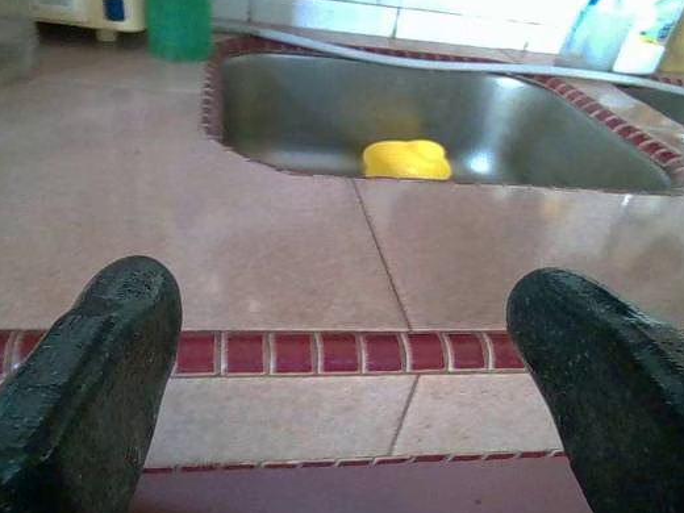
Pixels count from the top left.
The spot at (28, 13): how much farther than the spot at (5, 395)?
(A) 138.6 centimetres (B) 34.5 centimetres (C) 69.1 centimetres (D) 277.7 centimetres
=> (B) 34.5 centimetres
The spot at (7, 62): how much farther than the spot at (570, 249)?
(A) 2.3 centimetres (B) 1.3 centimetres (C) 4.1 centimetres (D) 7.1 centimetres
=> (D) 7.1 centimetres
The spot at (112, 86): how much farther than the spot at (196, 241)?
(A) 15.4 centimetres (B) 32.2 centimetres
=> (A) 15.4 centimetres
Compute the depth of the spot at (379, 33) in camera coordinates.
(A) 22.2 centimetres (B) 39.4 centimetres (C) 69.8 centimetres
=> (C) 69.8 centimetres
